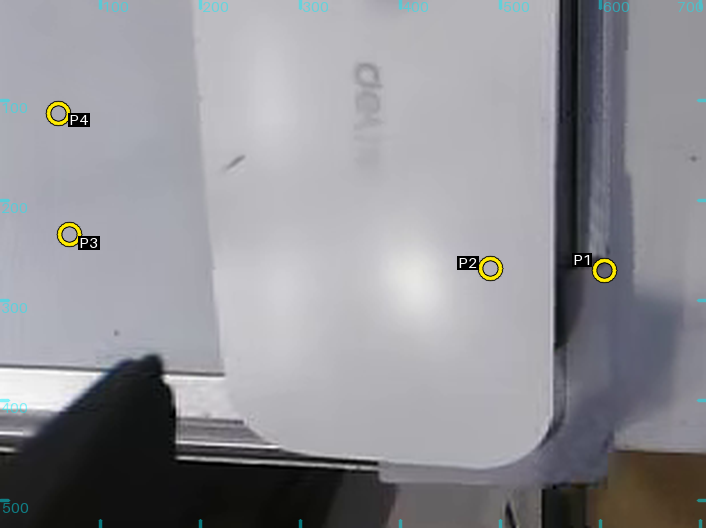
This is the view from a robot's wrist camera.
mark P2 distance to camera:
20 centimeters.
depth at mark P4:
25 centimeters.
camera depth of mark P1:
22 centimeters.
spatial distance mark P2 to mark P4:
11 centimeters.
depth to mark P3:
26 centimeters.
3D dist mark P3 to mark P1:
12 centimeters.
